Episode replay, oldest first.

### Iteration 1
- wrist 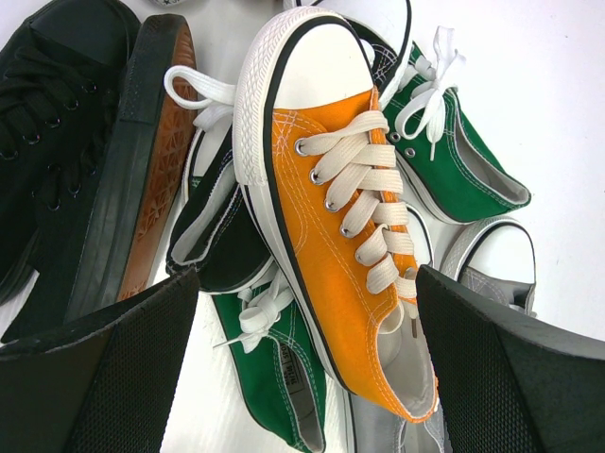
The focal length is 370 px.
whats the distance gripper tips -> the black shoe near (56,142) I'd put it at 19.8 centimetres.
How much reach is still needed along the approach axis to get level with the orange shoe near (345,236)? The orange shoe near (345,236): 4.4 centimetres.

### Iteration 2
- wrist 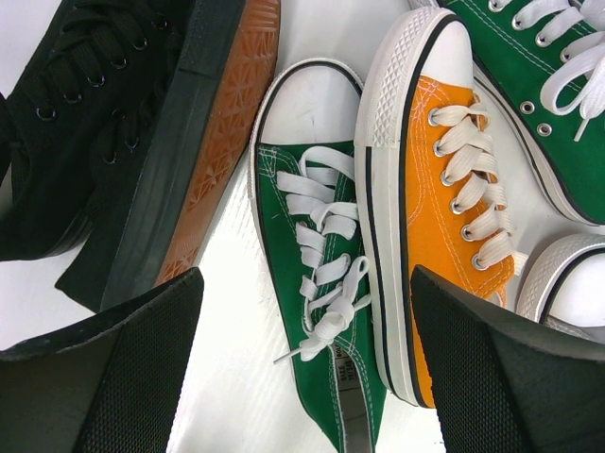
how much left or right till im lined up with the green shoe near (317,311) About 0.7 centimetres to the right, I think.
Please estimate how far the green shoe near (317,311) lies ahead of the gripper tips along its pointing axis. It's 1.7 centimetres.
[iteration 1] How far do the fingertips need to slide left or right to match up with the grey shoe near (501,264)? It comes to 16.7 centimetres to the right.

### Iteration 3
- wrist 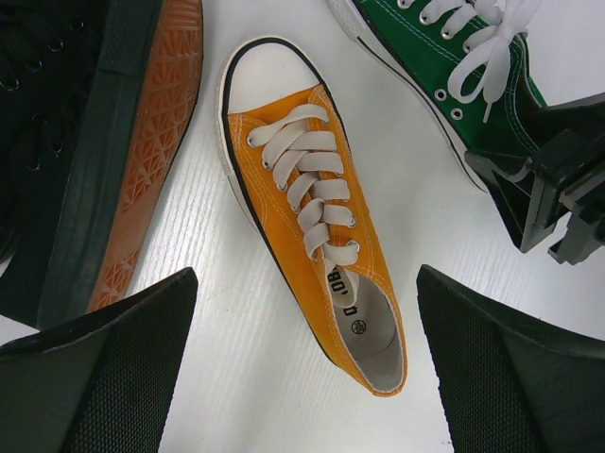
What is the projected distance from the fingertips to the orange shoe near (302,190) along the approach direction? 8.2 centimetres forward.

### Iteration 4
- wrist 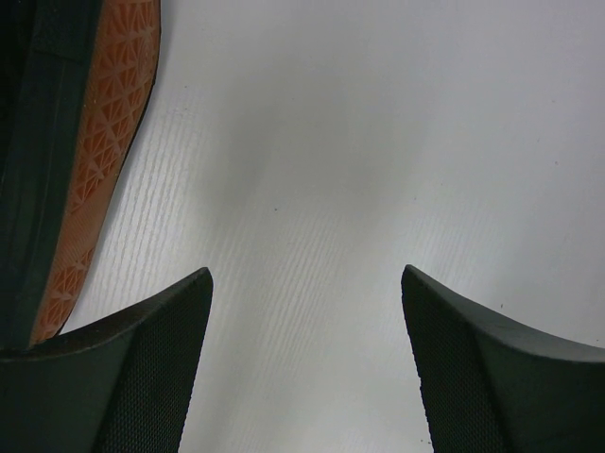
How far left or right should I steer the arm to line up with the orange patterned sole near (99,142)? 10.1 centimetres to the left, more or less.
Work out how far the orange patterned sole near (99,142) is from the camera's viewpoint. Depth: 18.1 centimetres.
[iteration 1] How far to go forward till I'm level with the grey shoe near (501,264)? Close to 9.5 centimetres.
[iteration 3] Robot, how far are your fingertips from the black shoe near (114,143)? About 11.7 centimetres.
